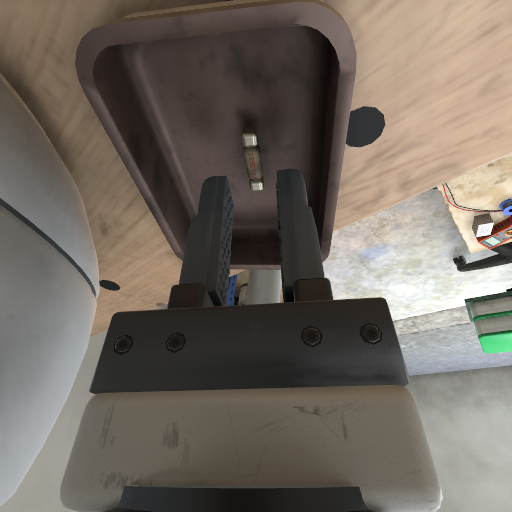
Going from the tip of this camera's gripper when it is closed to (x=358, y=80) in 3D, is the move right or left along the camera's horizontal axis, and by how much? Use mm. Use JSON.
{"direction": "right", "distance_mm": 40}

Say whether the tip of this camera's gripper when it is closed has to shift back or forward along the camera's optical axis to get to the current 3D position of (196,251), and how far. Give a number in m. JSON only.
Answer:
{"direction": "back", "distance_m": 0.030}

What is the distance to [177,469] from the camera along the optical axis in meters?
0.05

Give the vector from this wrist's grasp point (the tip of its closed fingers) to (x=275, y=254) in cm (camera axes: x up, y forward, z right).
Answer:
(-2.9, 4.5, 1.2)

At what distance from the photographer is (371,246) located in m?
1.56

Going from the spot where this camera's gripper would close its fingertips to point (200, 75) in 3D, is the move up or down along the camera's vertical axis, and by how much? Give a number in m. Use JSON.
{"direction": "up", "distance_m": 0.040}

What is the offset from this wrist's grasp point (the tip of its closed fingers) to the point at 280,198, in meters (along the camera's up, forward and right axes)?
(-0.008, -0.018, 0.010)

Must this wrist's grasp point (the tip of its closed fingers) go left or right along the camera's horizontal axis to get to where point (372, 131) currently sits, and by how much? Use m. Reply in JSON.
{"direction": "right", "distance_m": 0.052}

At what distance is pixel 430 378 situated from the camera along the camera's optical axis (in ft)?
10.57

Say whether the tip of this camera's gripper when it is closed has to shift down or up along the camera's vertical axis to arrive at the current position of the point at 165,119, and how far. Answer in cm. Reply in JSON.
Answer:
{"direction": "up", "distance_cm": 3.1}

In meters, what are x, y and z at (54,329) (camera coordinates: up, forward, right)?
(-0.026, 0.105, -0.072)

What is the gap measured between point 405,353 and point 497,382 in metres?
0.95

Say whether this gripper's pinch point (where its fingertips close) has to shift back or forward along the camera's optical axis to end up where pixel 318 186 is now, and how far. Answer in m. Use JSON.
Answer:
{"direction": "forward", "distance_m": 0.021}

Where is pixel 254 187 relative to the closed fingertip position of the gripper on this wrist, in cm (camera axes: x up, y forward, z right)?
(0.4, 1.7, 0.0)

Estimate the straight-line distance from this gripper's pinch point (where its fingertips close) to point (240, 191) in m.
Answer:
0.03

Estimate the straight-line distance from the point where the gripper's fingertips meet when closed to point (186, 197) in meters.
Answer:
0.05

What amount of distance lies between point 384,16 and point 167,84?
0.265ft

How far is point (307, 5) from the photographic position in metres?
0.07

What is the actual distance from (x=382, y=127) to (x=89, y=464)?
0.478 ft

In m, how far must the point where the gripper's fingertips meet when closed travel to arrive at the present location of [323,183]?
0.03
